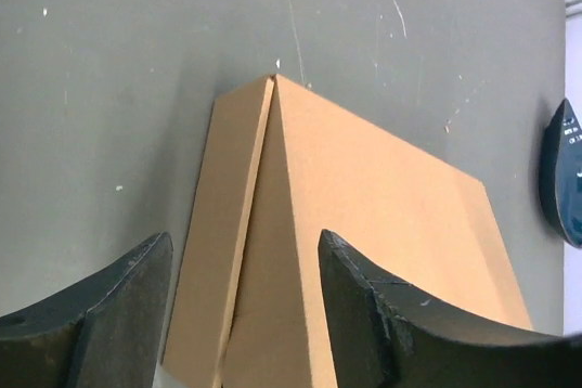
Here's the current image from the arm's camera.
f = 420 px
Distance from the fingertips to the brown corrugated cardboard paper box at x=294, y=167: 8.4 centimeters.
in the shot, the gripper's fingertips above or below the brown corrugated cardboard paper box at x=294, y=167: Below.
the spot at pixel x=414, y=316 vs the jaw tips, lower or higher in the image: Lower.
